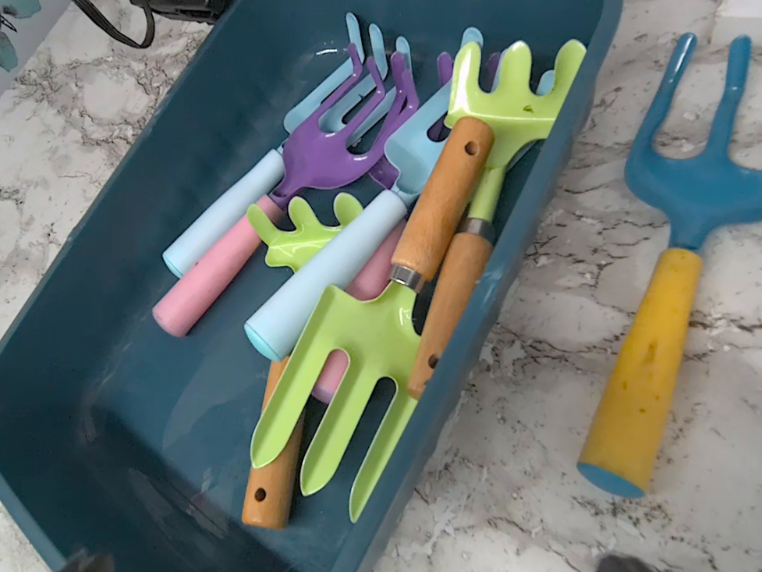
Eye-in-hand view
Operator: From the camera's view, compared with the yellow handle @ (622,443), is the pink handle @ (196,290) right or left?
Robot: left
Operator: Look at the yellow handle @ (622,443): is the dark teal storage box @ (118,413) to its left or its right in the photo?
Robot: left
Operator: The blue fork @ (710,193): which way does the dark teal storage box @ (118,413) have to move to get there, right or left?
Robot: right
